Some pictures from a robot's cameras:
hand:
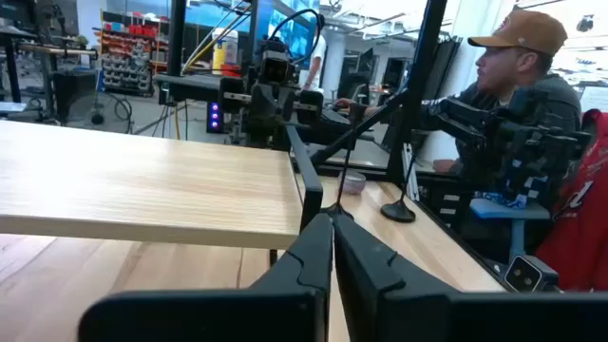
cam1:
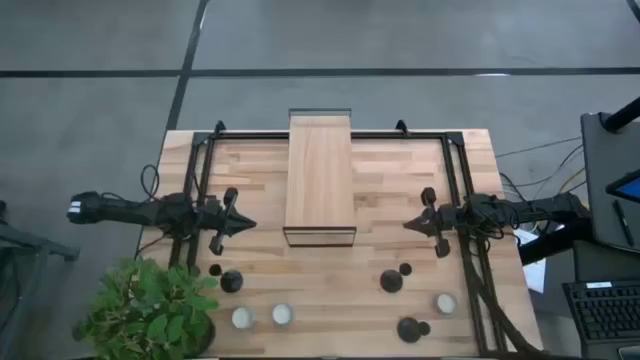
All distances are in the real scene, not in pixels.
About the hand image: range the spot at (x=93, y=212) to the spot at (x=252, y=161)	154 millimetres
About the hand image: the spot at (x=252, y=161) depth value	314 millimetres
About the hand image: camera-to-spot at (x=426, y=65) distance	708 millimetres
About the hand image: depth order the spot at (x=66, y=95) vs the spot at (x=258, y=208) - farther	the spot at (x=66, y=95)
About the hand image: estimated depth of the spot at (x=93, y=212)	182 millimetres
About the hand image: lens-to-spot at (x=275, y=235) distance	192 millimetres
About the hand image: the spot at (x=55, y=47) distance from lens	2942 millimetres
